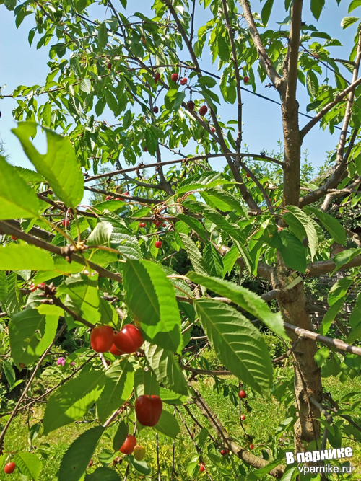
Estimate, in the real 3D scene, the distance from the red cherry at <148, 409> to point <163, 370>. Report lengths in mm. 54 mm
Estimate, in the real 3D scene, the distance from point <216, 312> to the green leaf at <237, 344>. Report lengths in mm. 25 mm
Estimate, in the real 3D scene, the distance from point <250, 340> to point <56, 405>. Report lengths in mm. 160 mm
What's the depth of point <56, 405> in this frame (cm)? 31.9 cm
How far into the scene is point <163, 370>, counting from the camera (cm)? 30.6 cm
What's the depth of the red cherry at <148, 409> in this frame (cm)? 33.7 cm
